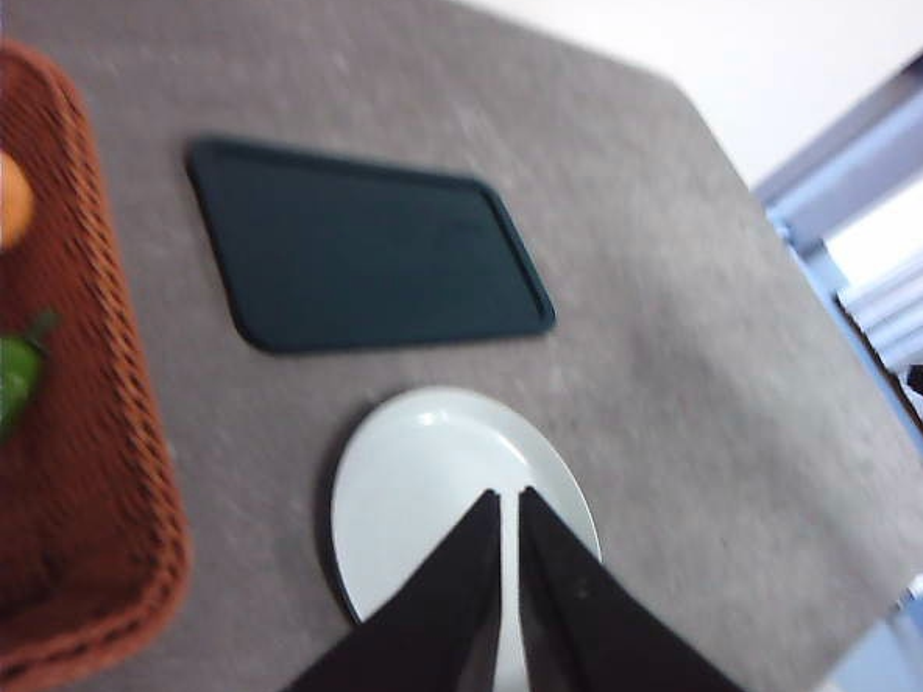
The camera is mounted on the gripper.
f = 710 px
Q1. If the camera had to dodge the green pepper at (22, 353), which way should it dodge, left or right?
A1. right

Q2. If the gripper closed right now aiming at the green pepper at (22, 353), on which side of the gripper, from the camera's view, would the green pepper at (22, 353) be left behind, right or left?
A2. left

